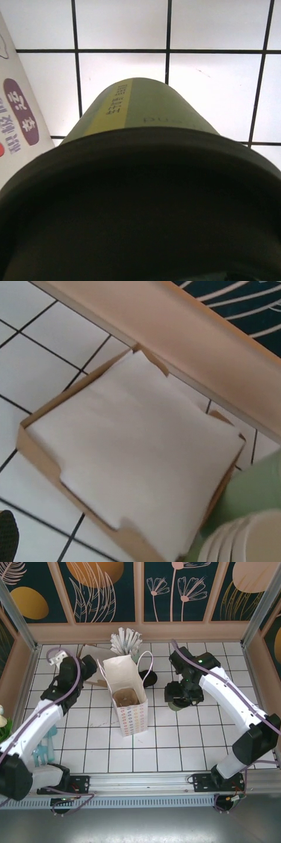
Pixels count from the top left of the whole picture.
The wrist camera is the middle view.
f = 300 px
Prompt: The napkin tray located at x=135, y=446 is it farther from camera than the spot at pixel x=126, y=303? (yes/no)
Response: No.

Prompt: Less than 20 cm from the camera: is that where the spot at pixel x=128, y=476 is? (yes/no)
Response: No.

Prompt: Of the spot at pixel x=247, y=403 and the spot at pixel x=129, y=471, which lies nearer to the camera? Answer in a sentence.
Response: In the depth comparison of the spot at pixel x=247, y=403 and the spot at pixel x=129, y=471, the closer one is the spot at pixel x=129, y=471.

Prompt: The spot at pixel x=247, y=403 to the napkin tray located at x=135, y=446, how far? Answer in a sentence.
Response: From the spot at pixel x=247, y=403 to the napkin tray located at x=135, y=446 it is 27.7 cm.

Prompt: Now find how far the spot at pixel x=126, y=303 is from the spot at pixel x=87, y=337. Answer in a sentence.
Response: Taking depth into account, the spot at pixel x=87, y=337 and the spot at pixel x=126, y=303 are 8.4 cm apart.

Prompt: Quick one: depth of the spot at pixel x=123, y=301? Answer in a sentence.
Response: In camera coordinates, the spot at pixel x=123, y=301 has a depth of 47.3 cm.

Prompt: Out of the spot at pixel x=87, y=337 and the spot at pixel x=253, y=487, which one is the farther away? Answer in a sentence.
Response: For the spot at pixel x=87, y=337 versus the spot at pixel x=253, y=487, the deeper object is the spot at pixel x=87, y=337.

